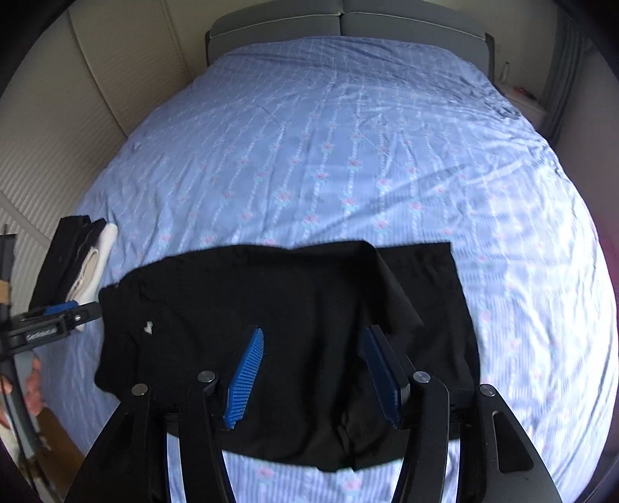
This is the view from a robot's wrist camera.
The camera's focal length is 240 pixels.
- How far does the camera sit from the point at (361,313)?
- Around 27 centimeters.
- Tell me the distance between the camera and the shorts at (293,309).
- About 28 centimeters.
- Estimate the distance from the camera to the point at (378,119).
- Around 46 centimeters.
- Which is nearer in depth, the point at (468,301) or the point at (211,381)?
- The nearer one is the point at (211,381).
